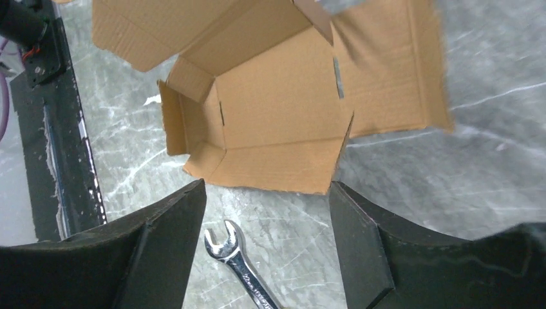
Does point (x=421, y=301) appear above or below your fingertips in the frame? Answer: Below.
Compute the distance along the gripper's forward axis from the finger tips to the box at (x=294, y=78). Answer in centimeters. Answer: 13.3 centimeters.
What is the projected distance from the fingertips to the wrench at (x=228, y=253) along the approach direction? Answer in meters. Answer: 0.033 meters.
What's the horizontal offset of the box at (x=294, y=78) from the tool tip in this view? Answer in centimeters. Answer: 2.0 centimeters right.
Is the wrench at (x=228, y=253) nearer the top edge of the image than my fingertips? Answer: No.
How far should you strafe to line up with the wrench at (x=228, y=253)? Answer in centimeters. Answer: 5.0 centimeters left.
